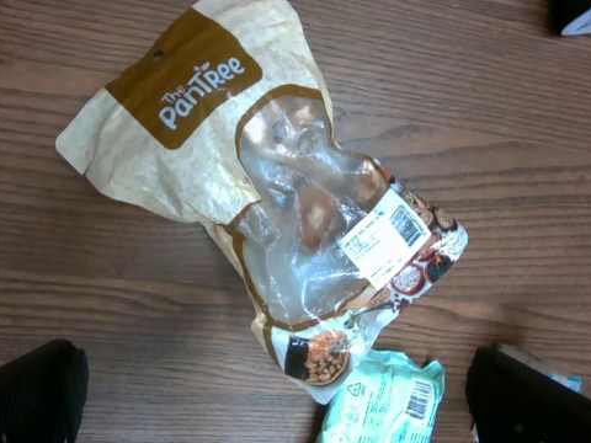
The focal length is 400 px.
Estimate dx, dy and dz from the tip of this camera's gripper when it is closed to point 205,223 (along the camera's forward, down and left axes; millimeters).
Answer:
(119, -33, 43)

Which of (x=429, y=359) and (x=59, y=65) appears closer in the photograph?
(x=59, y=65)

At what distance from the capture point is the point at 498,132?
11.42 inches

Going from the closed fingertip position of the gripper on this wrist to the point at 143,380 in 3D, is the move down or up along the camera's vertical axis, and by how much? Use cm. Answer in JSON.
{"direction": "down", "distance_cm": 6.7}

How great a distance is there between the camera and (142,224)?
0.240m

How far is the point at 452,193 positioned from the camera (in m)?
0.286

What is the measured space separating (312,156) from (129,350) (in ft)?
0.537

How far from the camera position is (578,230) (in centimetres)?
31.2

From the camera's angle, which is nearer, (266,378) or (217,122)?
(217,122)

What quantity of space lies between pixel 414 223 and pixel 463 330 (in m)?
0.108

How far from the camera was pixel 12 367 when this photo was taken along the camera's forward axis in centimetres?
7.4

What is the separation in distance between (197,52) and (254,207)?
3.42 inches

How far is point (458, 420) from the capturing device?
30.1cm

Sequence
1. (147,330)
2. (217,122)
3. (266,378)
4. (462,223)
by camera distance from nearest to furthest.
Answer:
(217,122), (147,330), (266,378), (462,223)

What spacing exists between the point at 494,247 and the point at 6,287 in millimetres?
322

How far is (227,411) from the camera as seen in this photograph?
0.855 ft

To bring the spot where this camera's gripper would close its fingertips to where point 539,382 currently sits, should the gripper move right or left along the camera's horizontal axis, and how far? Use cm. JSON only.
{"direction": "right", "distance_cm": 5.2}

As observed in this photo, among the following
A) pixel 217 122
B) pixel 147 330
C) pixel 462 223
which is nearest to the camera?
pixel 217 122

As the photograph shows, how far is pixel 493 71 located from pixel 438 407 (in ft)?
0.799

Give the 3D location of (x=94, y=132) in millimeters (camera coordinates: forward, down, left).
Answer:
(211, -49, 110)

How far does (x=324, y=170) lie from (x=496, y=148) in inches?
5.43

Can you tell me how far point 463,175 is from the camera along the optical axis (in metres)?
0.286

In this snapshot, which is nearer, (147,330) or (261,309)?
(261,309)

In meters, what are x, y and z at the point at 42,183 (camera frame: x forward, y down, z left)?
(0.225, -0.022, 0.148)

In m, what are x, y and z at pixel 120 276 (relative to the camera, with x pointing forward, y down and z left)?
(0.239, 0.034, 0.108)

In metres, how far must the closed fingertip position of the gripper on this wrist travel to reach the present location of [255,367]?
0.180

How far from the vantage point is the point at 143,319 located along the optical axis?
0.244 metres
